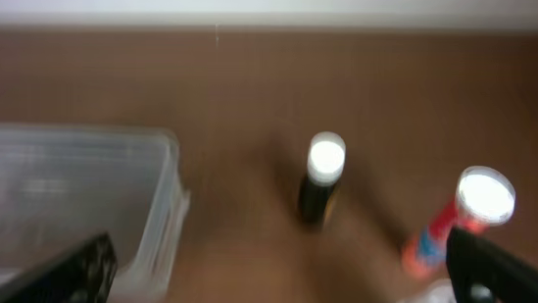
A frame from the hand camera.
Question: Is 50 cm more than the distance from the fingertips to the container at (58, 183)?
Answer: Yes.

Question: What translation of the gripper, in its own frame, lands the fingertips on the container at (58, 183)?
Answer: 24.6 cm to the left, 13.6 cm down and 23.7 cm forward.

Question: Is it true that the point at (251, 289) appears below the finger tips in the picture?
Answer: Yes.

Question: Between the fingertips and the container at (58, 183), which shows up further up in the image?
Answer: The container at (58, 183).

